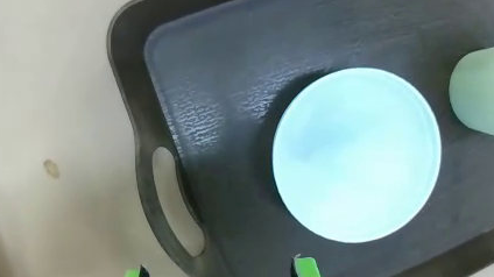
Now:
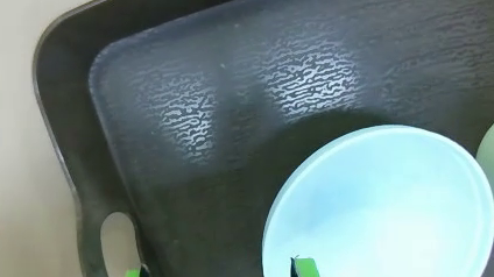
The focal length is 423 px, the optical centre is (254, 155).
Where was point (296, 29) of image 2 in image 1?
[291, 15]
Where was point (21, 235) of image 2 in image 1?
[80, 176]
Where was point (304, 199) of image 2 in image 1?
[301, 116]
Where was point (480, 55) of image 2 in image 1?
[427, 31]
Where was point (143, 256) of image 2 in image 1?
[181, 186]
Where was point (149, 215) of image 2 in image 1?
[186, 153]
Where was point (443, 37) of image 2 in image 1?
[397, 19]
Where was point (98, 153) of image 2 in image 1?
[150, 103]
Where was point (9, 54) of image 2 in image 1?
[80, 34]
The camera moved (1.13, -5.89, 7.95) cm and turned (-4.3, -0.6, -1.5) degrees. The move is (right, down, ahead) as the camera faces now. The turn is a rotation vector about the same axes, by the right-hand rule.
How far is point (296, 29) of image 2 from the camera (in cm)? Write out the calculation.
In image 1: (291, 15)
Lens distortion: too large to triangulate
Depth ≈ 20.9 cm
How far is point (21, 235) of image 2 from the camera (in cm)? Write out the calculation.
In image 1: (80, 176)
Lens distortion: too large to triangulate
Depth ≈ 22.8 cm
